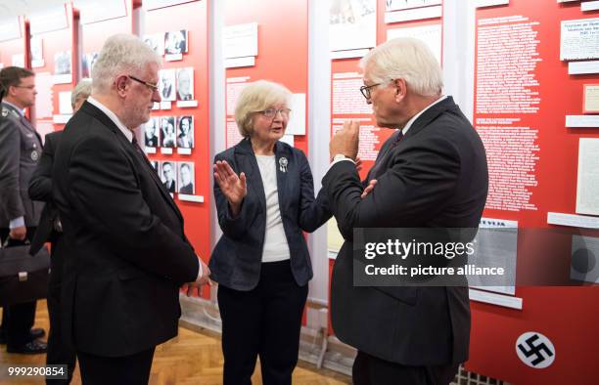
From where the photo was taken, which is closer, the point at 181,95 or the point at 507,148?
the point at 507,148

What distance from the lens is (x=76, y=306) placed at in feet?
5.77

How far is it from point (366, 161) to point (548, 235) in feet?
3.99

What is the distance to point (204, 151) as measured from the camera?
442 cm

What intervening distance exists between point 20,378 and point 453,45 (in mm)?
3583

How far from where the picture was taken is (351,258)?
1696 millimetres

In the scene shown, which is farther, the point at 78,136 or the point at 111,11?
the point at 111,11

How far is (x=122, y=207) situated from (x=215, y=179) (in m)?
0.78

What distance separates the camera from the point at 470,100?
9.49 feet

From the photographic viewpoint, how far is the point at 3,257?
3.35 meters

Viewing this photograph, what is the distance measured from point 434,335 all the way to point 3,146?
3417mm

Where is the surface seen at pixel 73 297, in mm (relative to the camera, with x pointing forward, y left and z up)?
(1765, 793, -370)

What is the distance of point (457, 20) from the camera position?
290cm

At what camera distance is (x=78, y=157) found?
1640 millimetres

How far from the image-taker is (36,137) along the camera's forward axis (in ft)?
13.0

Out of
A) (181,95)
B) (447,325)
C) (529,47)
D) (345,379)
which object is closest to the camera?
(447,325)

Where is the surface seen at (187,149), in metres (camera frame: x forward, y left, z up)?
(4.53, 1.01, 0.38)

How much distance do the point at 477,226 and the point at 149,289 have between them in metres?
1.15

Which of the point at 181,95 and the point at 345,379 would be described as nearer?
the point at 345,379

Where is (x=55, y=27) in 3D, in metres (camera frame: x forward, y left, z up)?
(5.71, 2.78, 1.88)

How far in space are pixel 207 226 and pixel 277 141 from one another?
6.44 feet

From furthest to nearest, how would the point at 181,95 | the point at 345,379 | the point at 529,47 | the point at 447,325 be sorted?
1. the point at 181,95
2. the point at 345,379
3. the point at 529,47
4. the point at 447,325

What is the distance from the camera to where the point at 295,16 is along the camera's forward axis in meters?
3.64
